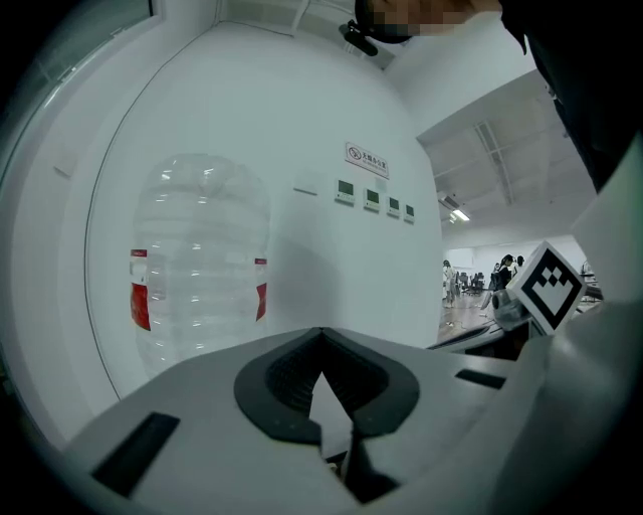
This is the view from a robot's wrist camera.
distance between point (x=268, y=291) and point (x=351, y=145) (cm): 67.7
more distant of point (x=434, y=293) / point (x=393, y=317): point (x=434, y=293)
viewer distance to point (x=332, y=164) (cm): 53.4
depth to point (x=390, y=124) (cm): 74.8
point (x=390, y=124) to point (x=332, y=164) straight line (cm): 66.6
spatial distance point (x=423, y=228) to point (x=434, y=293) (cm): 36.6
